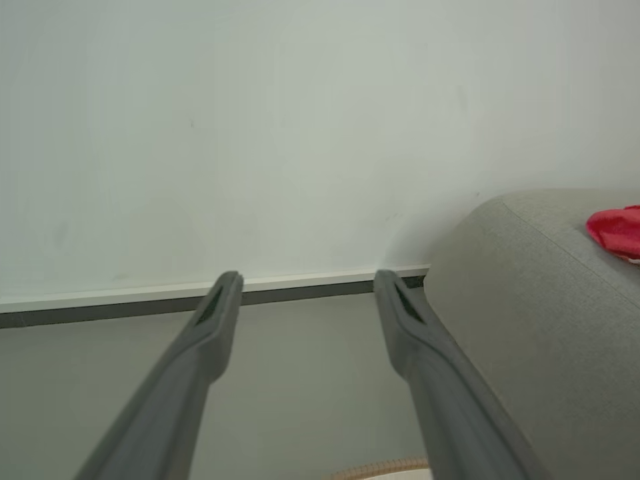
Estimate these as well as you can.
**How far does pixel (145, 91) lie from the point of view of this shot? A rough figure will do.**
about 15 in

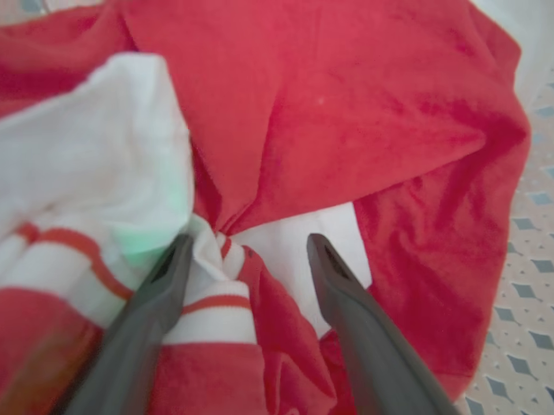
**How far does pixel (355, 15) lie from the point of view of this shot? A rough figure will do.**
about 6 in

